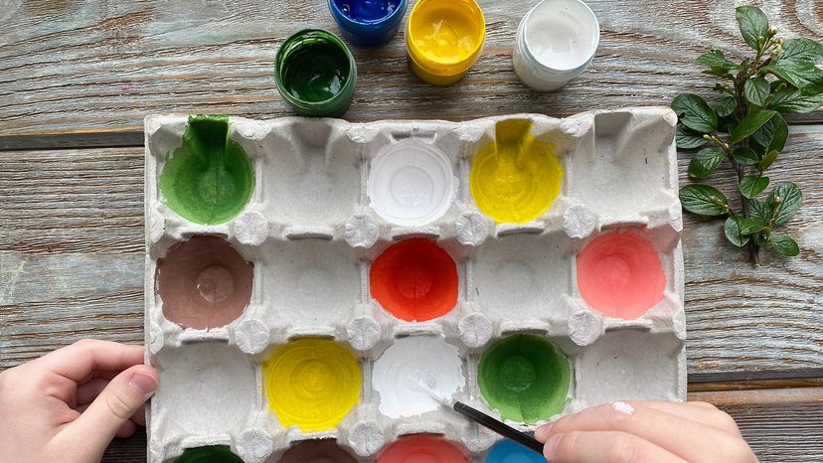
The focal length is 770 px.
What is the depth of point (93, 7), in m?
0.404
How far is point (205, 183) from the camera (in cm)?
38.6
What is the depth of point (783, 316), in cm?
40.5
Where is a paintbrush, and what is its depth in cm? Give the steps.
Location: (483, 418)
Edge pixels: (413, 380), (542, 449)
Size in the image = √((542 − 413)² + (449 − 380)²) = 146 px
Physical size ≈ 6.6 cm
Depth = focal length × physical size / size in the image = 770 × 6.6 / 146 = 34.8 cm
